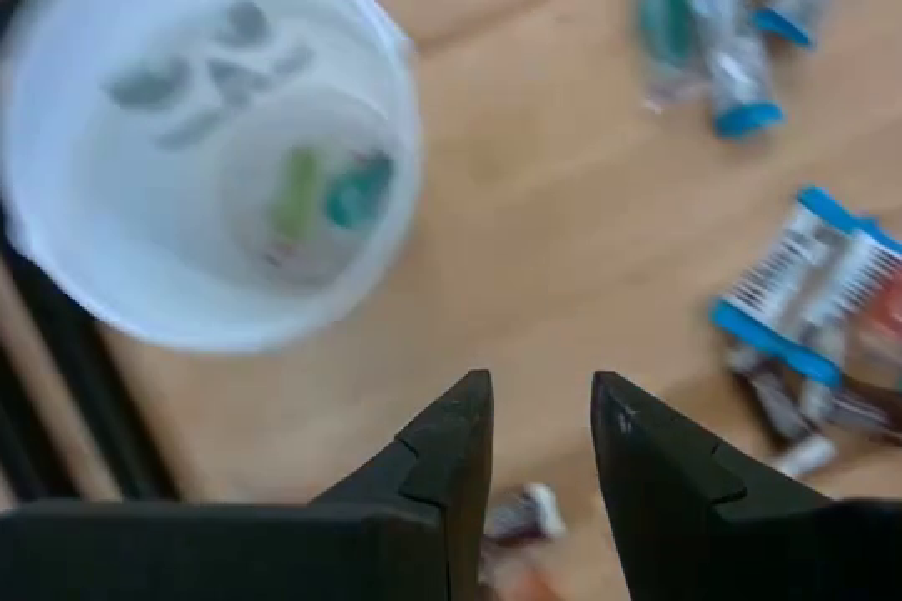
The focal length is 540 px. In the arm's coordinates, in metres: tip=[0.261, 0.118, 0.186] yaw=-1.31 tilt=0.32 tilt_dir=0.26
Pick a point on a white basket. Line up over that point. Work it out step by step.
White basket: pixel (35, 236)
Going straight down, the gripper lands at: (517, 329)
Offset right in the picture ≈ -0.182 m
Offset up in the picture ≈ 0.043 m
Picture right, in the arm's axes = (cos(yaw), sin(yaw)) = (cos(-1.31), sin(-1.31)) = (0.258, -0.966)
Picture up, in the arm's axes = (-sin(yaw), cos(yaw)) = (0.966, 0.258)
Move = offset right * picture right + offset up * picture up = -0.182 * (0.258, -0.966) + 0.043 * (0.966, 0.258) = (-0.005, 0.187) m
Target = tip + move = (0.261, 0.118) + (-0.005, 0.187) = (0.256, 0.305) m
Distance to move = sqrt((-0.005)^2 + 0.187^2) = 0.187 m
Lined up to begin with (within 0.02 m)? 0.187 >= 0.02, so no
